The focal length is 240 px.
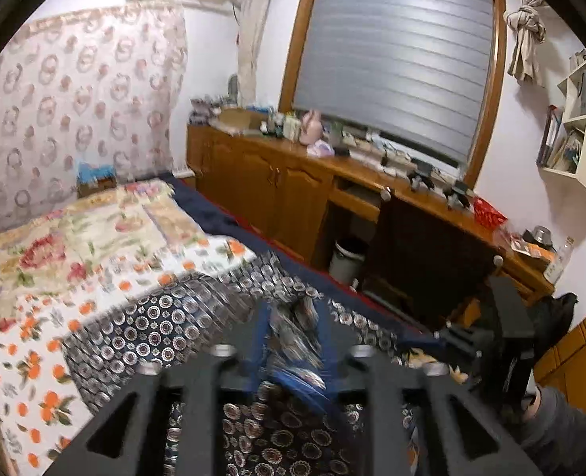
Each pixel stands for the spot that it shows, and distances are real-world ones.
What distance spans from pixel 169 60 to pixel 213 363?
6.836 feet

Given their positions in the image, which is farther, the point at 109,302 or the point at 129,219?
the point at 129,219

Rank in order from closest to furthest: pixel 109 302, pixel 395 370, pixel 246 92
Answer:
pixel 395 370 → pixel 109 302 → pixel 246 92

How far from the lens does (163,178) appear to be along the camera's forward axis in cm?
128.8

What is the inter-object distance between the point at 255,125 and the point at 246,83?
51.3cm

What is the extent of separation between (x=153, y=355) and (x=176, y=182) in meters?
1.224

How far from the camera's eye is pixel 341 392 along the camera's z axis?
0.066 meters

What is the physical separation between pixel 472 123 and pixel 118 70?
2273 mm

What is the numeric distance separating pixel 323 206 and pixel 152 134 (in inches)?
56.70

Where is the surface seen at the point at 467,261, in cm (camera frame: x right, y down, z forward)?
(50.2, 6.4, 56.9)

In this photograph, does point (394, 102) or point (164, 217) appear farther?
point (394, 102)

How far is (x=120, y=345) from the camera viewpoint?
0.219 meters

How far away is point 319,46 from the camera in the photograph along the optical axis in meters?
1.321

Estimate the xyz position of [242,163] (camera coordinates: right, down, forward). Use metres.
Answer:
(-0.327, -0.489, 1.526)

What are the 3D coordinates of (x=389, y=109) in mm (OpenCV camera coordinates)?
(579, -779, 1244)

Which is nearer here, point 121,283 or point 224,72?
point 121,283

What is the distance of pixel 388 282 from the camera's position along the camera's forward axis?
75.0 centimetres

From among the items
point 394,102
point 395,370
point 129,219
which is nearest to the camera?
point 395,370

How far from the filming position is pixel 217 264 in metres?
0.384

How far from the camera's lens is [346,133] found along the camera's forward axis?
1.448 metres

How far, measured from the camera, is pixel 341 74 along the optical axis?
132.1 cm

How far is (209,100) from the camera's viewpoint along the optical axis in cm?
159.7

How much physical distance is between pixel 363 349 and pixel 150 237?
911mm
